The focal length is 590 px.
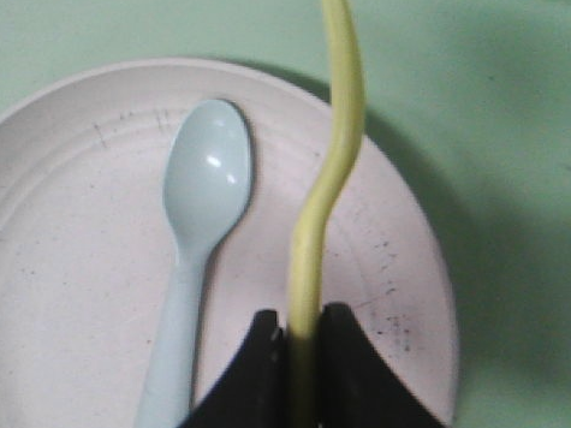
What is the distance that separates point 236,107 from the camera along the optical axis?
0.693 feet

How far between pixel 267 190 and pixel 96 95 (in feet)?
0.229

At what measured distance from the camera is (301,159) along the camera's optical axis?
0.699ft

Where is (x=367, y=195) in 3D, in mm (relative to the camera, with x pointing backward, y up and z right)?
(-207, 7, 29)

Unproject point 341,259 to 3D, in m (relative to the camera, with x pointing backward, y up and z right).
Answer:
(-0.216, -0.016, 0.021)

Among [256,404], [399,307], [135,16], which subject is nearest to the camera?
[256,404]

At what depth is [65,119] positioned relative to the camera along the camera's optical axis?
0.216 m

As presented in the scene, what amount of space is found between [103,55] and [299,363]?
17.8cm

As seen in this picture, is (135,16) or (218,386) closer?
(218,386)

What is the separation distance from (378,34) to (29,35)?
138mm

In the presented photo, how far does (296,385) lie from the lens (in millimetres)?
86

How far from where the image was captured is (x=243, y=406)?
0.080 meters

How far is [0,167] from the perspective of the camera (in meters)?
0.217

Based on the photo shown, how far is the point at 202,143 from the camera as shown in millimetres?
213

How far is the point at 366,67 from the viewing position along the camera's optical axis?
22.1 cm

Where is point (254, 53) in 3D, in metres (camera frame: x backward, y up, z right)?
(-0.226, 0.062, -0.012)

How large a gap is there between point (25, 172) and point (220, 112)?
0.077 meters

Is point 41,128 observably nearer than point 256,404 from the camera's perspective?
No

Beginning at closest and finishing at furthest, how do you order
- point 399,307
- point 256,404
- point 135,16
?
point 256,404, point 399,307, point 135,16

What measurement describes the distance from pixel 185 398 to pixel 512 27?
180 millimetres

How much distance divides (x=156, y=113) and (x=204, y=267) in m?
0.059

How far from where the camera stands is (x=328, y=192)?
0.403 ft

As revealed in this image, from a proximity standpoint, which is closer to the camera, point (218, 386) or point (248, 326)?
point (218, 386)
